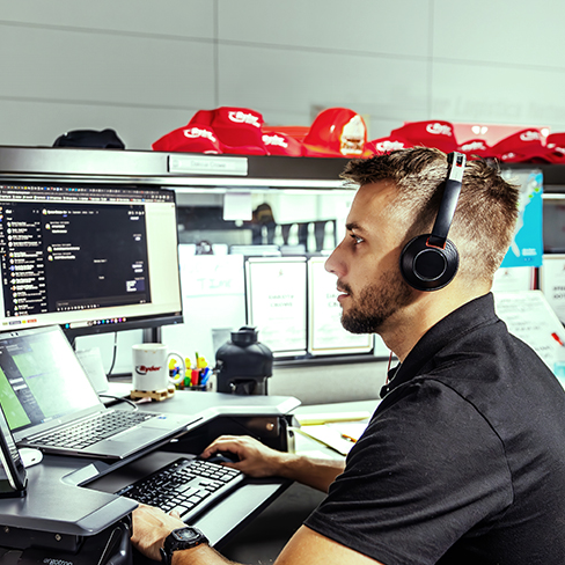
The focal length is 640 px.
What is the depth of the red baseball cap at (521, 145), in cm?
175.3
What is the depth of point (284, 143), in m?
1.625
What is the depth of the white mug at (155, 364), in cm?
154.7
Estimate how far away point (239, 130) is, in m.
1.567
